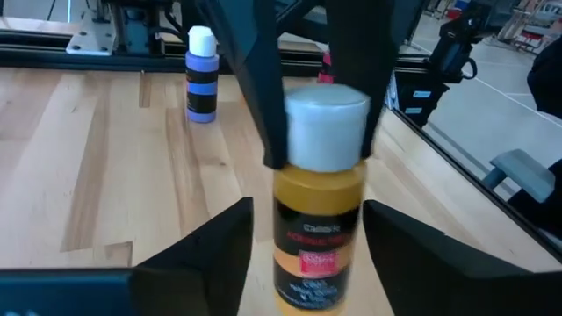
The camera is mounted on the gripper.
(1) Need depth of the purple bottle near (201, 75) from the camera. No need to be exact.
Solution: Around 0.29 meters
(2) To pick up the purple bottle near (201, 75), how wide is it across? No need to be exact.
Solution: Around 0.03 meters
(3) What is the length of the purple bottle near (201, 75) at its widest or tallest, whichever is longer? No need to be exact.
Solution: Around 0.10 meters
